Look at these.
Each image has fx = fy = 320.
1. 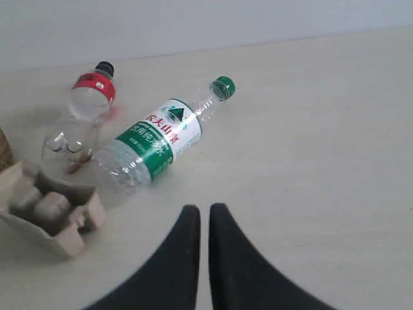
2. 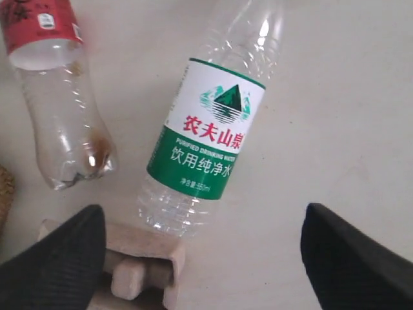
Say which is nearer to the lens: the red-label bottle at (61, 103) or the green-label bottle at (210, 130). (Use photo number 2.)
the green-label bottle
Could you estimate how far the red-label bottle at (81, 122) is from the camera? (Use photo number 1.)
0.455 meters
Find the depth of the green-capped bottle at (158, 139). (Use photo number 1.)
0.355 meters
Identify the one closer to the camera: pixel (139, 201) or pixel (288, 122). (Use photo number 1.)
pixel (139, 201)
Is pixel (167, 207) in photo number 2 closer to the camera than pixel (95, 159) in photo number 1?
yes
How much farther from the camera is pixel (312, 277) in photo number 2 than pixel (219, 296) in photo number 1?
0.038 meters
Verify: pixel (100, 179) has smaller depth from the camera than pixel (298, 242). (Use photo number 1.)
no
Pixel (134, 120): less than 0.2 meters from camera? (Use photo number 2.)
no
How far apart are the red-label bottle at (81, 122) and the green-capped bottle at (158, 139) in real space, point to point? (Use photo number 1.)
0.162 meters
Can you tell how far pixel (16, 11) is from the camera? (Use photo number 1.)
0.625 meters
